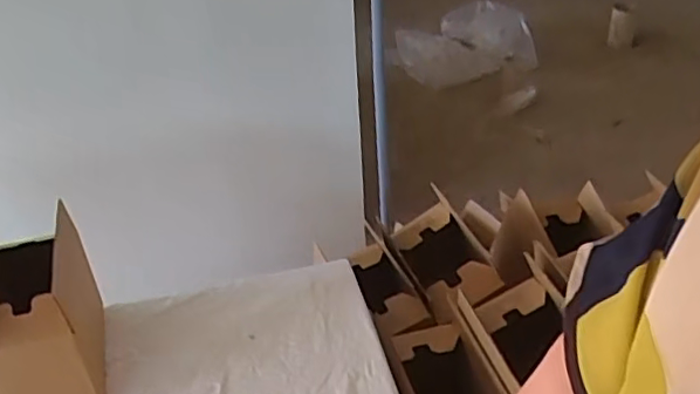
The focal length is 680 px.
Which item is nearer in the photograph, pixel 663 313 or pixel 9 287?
pixel 663 313

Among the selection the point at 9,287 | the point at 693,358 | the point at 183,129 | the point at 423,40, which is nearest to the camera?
the point at 693,358

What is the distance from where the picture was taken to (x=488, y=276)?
1.07 metres

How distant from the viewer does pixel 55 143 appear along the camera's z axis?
1.12 metres

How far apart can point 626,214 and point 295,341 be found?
63.7cm

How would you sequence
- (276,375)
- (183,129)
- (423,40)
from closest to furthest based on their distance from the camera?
(276,375), (183,129), (423,40)

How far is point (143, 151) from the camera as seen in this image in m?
1.10

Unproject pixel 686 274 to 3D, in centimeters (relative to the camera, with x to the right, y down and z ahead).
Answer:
(14.2, 3.3, 28.6)

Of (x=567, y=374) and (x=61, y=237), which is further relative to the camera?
(x=61, y=237)

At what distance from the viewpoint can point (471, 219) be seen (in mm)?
1413

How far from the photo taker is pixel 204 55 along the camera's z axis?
2.752 feet

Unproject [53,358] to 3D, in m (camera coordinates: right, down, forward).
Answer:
(-0.324, 0.176, 0.737)

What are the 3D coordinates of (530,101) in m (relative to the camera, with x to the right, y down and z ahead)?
(0.646, -0.341, 2.421)

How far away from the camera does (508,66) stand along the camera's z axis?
2537 mm

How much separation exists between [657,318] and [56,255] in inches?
28.05

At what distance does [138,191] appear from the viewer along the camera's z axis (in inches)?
47.81

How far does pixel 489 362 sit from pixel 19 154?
0.84 metres

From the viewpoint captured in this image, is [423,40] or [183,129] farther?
[423,40]

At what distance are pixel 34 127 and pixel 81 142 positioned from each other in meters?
0.07

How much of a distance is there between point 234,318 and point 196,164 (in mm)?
315

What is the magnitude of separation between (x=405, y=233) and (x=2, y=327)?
66.5 cm

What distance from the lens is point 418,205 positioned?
9.022 feet

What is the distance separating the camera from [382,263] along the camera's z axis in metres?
1.17
